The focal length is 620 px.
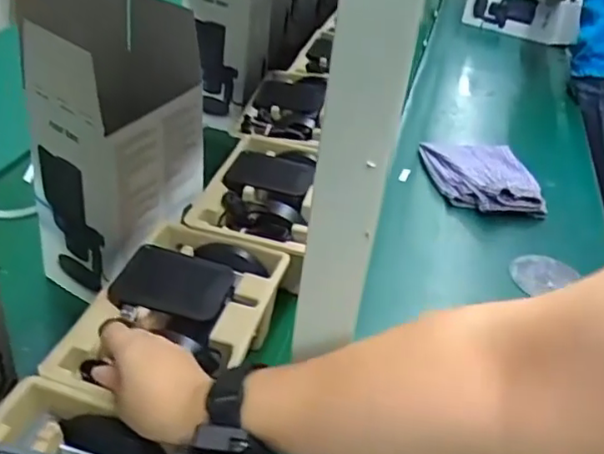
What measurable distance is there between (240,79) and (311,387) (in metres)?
0.745

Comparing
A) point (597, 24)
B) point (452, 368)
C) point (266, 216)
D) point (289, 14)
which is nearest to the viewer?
point (452, 368)

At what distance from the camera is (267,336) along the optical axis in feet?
2.172

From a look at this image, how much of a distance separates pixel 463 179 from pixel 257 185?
0.358m

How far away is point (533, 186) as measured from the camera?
0.936 m

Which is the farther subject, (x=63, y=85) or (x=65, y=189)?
(x=65, y=189)

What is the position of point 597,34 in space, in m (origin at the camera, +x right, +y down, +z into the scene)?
(0.596, -0.388, 1.241)

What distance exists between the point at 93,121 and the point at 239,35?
481mm

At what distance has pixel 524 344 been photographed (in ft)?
0.932

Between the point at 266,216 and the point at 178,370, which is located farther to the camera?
the point at 266,216

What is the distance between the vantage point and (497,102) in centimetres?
126.1

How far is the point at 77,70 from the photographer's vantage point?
0.526 metres

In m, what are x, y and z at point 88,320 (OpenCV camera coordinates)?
(-0.185, 0.081, 0.534)

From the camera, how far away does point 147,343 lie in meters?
0.456

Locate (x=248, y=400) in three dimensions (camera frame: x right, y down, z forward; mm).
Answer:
(-32, 103, 365)

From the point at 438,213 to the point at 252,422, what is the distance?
0.593 meters

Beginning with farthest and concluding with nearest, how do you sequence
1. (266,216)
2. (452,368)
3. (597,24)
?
(597,24)
(266,216)
(452,368)

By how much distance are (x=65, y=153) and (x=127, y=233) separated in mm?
96

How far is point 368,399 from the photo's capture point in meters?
0.329

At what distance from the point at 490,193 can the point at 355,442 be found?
633 mm

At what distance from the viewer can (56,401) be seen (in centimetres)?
46.6

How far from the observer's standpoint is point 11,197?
849 millimetres

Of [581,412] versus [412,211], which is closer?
[581,412]
